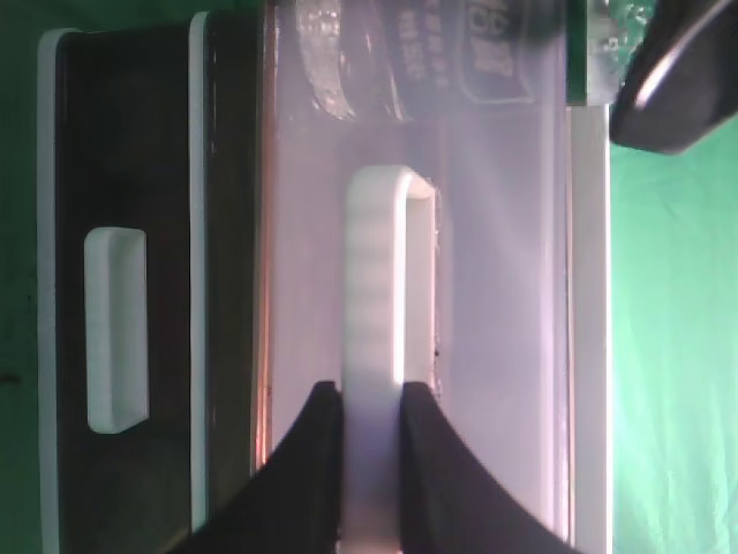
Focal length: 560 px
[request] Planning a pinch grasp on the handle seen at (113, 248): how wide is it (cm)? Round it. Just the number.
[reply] 3
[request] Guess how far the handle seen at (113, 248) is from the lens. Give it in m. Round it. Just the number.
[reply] 0.27
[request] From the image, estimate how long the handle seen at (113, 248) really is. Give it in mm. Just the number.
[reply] 97
